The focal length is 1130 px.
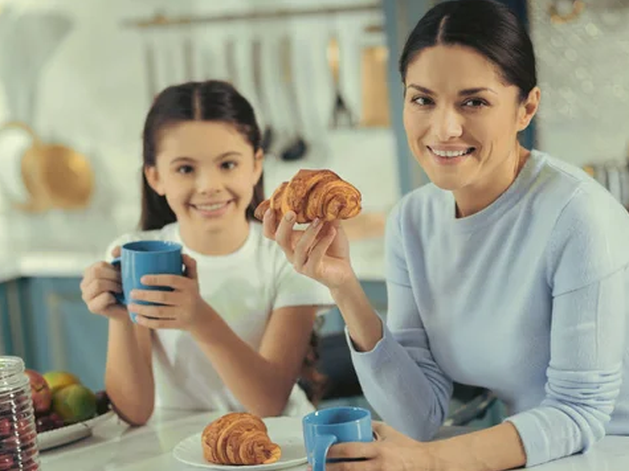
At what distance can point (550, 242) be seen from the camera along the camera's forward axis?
145 cm

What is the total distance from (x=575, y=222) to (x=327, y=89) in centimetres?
218

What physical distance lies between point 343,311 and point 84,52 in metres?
2.64

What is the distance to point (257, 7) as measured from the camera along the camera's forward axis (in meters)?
3.63

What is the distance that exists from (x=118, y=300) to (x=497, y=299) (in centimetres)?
52

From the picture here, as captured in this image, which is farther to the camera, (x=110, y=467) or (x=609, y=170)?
(x=609, y=170)

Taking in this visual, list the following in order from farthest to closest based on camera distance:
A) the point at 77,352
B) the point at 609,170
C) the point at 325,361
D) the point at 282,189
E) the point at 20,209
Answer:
the point at 20,209
the point at 77,352
the point at 609,170
the point at 325,361
the point at 282,189

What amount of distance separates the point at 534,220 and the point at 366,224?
1.78 meters

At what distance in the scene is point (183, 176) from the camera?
1.74 metres

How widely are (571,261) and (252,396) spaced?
0.53 meters

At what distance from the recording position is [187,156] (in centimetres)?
173

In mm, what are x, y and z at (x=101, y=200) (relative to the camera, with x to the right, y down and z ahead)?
(-733, -121, 3902)

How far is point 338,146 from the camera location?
3.56 metres

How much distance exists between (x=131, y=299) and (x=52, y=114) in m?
2.59

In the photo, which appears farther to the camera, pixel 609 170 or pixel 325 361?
pixel 609 170

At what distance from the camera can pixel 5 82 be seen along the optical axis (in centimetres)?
400

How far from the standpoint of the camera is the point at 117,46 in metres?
3.83

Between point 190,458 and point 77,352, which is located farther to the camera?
point 77,352

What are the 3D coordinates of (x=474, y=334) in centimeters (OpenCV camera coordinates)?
(22, 13, 154)

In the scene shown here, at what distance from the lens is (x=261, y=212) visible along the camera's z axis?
1440 millimetres

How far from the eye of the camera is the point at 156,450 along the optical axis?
5.01ft

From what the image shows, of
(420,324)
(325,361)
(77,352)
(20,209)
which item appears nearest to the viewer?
(420,324)

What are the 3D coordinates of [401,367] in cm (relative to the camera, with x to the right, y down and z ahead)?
(12, 18, 152)
